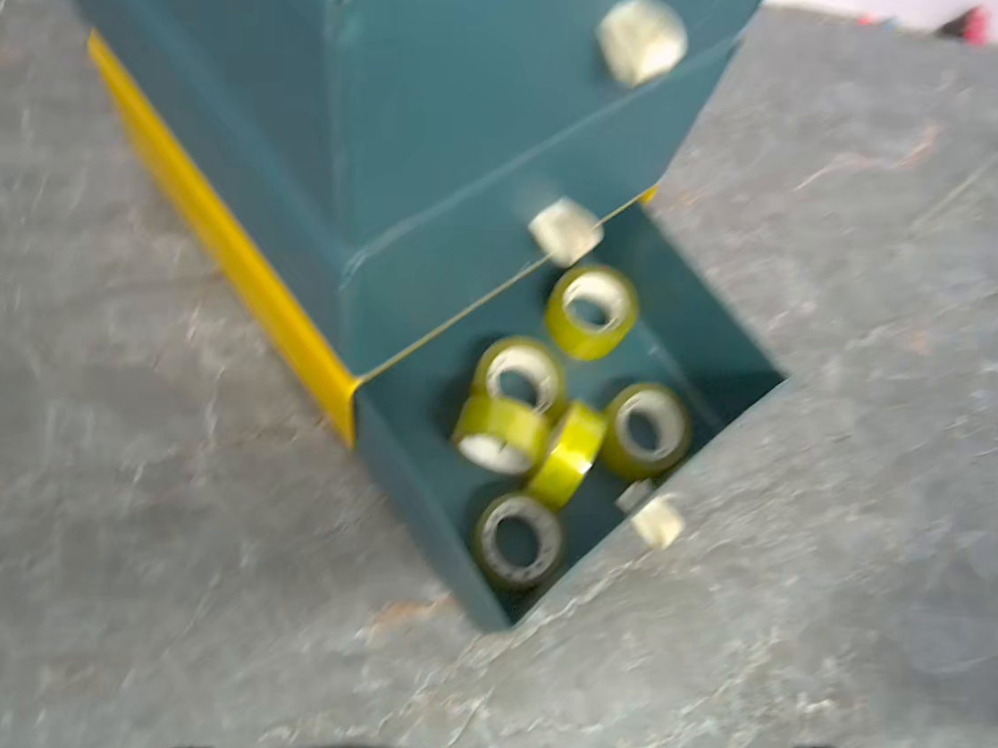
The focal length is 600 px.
Planning a pinch grasp: is the yellow-green tape roll @ (x=592, y=284) narrower than the 0.092 m finger gap?
yes

